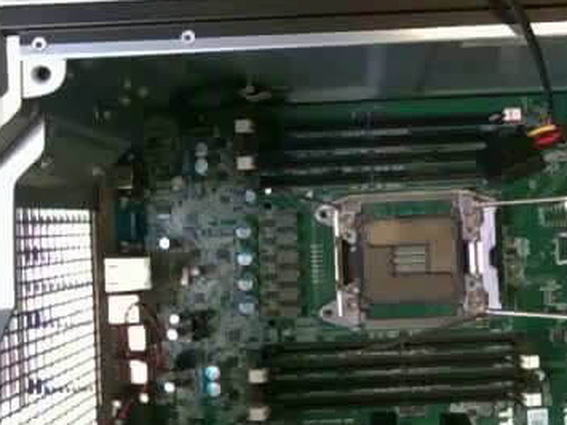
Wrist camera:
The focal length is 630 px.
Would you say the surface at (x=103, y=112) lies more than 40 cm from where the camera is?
no

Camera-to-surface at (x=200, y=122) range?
37.0 cm

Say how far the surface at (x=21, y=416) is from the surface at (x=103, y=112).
12.6 cm

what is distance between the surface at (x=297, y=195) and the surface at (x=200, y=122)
7.0 cm

